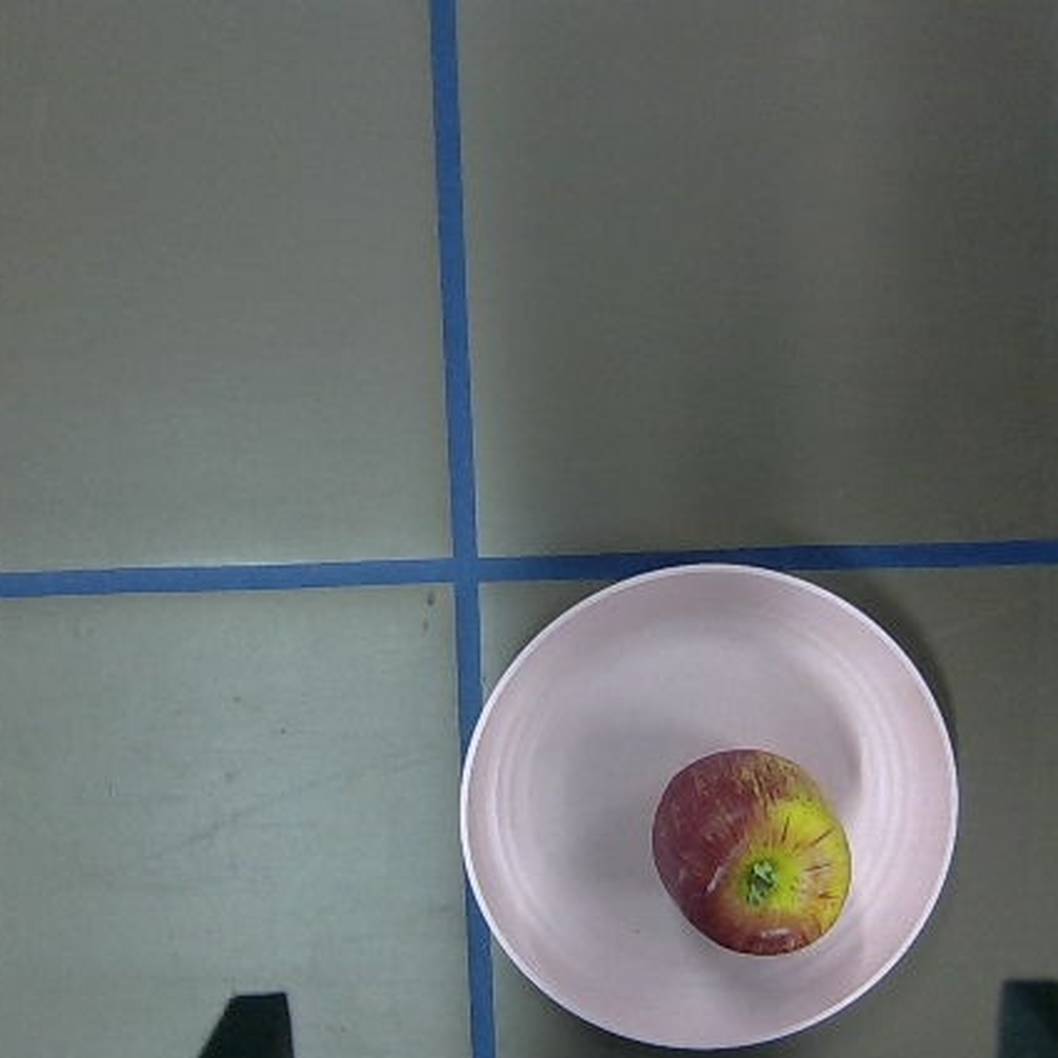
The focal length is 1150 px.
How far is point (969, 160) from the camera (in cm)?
45.2
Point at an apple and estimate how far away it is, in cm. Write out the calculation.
Pixel: (748, 835)
Edge pixels: (703, 757), (798, 947)
Apparent size = √((798 - 703)² + (947 - 757)²) = 212 px
Actual size ≈ 7.6 cm
Depth = focal length · actual size / apparent size = 1150 · 7.6 / 212 = 41.2 cm
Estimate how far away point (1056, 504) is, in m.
0.47
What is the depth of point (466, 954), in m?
0.49
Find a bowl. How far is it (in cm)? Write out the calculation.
Pixel: (680, 665)
Edge pixels: (461, 807), (957, 807)
Apparent size = 957 - 461 = 496 px
Actual size ≈ 19.8 cm
Depth = focal length · actual size / apparent size = 1150 · 19.8 / 496 = 45.9 cm
